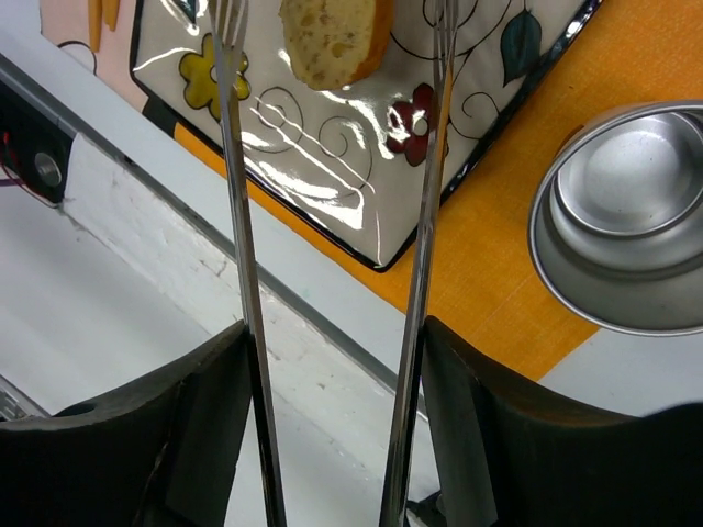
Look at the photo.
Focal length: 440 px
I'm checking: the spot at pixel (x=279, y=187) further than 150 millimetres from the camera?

yep

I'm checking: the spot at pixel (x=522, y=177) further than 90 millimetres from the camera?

yep

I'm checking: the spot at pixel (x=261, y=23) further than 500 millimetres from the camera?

nope

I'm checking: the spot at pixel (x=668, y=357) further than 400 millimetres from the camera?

nope

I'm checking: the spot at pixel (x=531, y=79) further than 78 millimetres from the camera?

yep

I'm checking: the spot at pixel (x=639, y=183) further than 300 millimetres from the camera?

nope

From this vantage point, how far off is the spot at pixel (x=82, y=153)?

The spot at pixel (x=82, y=153) sits about 353 millimetres away.

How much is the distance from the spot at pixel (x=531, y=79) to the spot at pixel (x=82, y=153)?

About 343 millimetres apart.

